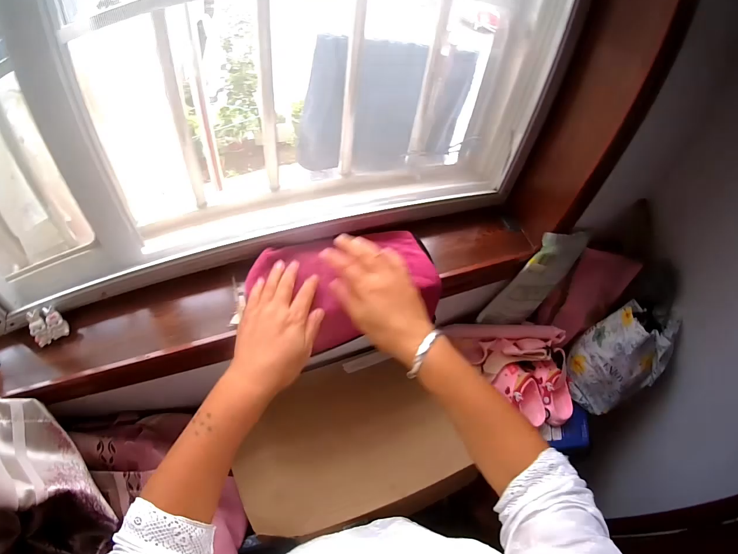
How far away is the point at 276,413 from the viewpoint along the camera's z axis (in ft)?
1.795

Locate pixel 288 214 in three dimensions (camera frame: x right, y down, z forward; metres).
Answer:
(-0.117, -0.093, 0.518)

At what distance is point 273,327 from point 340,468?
0.276 metres

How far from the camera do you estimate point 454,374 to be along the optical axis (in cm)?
36.2

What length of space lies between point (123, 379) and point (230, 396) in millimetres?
186

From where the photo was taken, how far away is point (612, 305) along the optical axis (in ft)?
2.134

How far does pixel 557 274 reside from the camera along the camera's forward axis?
62.0cm

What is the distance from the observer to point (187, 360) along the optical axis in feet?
1.333

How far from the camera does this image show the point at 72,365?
1.302 ft

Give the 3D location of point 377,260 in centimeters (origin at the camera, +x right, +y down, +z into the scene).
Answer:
(1.0, -2.0, 44.0)

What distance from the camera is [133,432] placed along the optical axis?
474mm

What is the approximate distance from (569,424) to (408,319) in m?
0.547

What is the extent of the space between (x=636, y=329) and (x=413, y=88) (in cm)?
60.7

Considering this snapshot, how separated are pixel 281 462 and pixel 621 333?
0.657 metres

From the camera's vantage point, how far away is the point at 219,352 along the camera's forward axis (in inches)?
16.77

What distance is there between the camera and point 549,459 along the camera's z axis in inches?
11.84

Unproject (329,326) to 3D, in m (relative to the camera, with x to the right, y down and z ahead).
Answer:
(-0.060, 0.075, 0.544)
